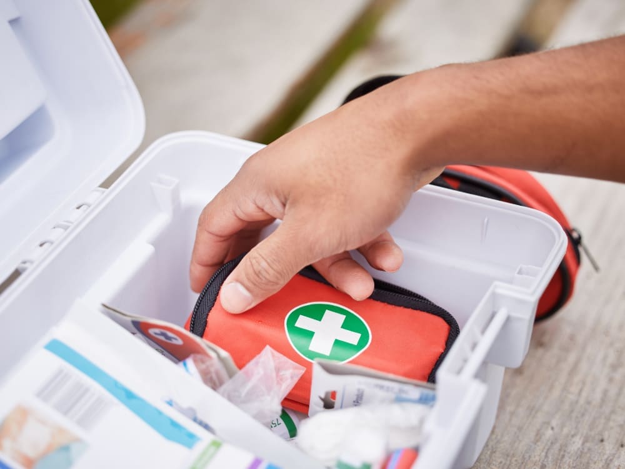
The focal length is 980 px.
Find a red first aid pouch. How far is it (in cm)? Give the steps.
Position in the image: (330, 327)
Edges: (190, 318), (454, 339)
Size in the image = √((454 − 190)² + (339 − 318)²) = 265 px
True size ≈ 13.7 cm
Depth = focal length × true size / size in the image = 980 × 13.7 / 265 = 50.7 cm
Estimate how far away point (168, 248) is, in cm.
57.5
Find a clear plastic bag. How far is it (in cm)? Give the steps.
Position in the image: (262, 384)
Edges: (236, 405), (294, 361)
Size in the image = √((294 − 236)² + (405 − 361)²) = 73 px
True size ≈ 3.5 cm
Depth = focal length × true size / size in the image = 980 × 3.5 / 73 = 47.0 cm
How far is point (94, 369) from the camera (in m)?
0.46
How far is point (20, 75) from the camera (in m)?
0.54
